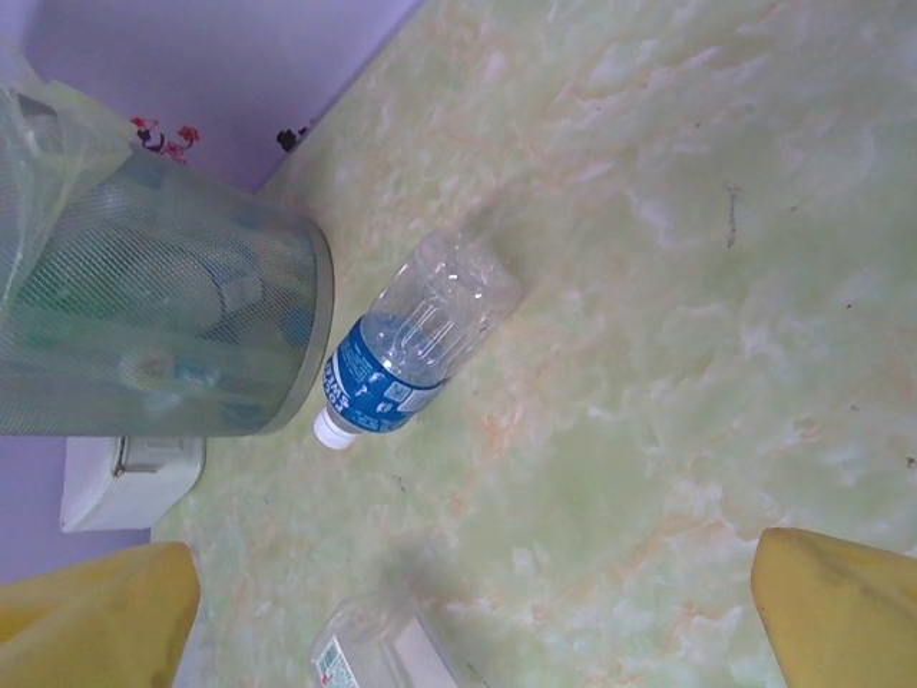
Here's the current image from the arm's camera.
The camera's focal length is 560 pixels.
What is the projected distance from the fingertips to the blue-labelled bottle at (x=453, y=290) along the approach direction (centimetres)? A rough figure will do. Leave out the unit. 21
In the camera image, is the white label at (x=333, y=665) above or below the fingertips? below
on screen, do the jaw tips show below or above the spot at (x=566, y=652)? above
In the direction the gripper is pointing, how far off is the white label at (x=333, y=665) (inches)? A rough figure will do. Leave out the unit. 5
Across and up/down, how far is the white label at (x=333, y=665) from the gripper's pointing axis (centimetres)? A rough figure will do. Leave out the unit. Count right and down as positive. (-7, 20)
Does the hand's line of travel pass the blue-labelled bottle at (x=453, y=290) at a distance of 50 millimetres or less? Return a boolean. true
